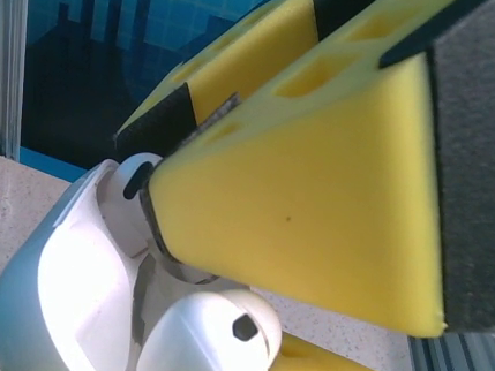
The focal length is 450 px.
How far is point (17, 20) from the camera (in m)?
0.692
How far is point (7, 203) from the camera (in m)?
0.640
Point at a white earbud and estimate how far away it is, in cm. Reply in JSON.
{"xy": [209, 353], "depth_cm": 5.8}
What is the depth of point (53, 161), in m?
0.798
